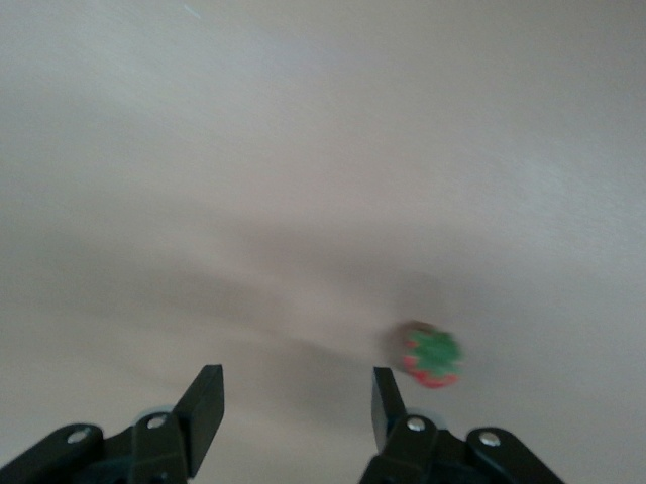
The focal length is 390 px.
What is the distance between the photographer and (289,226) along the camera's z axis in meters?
0.214

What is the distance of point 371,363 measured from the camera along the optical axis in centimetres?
23.2

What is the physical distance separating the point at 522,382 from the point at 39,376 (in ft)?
0.949

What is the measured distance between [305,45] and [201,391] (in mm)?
167

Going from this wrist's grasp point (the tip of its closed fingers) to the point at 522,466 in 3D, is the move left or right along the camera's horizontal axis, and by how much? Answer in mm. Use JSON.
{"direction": "right", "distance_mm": 59}

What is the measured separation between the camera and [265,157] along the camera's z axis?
0.678 ft

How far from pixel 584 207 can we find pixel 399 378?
0.144 m

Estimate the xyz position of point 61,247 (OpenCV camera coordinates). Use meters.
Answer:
(-0.146, 0.002, 0.214)

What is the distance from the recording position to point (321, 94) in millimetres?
201

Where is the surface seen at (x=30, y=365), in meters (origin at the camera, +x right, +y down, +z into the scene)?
(-0.173, 0.072, 0.227)

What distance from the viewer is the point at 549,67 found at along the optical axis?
0.658ft

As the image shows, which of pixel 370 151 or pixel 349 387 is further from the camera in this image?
pixel 349 387

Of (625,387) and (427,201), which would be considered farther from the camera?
(625,387)

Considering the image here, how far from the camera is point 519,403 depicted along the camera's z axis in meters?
0.240

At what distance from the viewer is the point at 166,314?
0.731 ft

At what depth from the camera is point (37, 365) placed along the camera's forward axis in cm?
22.7

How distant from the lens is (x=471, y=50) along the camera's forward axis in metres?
0.198

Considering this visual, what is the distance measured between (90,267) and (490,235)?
0.224 m

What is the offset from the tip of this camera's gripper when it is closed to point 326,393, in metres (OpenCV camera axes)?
(0.011, 0.031, 0.072)

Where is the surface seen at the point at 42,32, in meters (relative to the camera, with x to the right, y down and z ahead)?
(-0.140, -0.105, 0.192)

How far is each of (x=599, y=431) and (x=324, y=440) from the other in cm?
17.4

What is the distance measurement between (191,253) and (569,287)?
0.218 metres

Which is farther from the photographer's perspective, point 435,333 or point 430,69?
point 435,333

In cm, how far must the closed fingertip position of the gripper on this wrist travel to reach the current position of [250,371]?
7.7

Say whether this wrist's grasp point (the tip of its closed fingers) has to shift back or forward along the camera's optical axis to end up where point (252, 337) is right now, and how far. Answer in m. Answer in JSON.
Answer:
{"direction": "forward", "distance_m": 0.063}
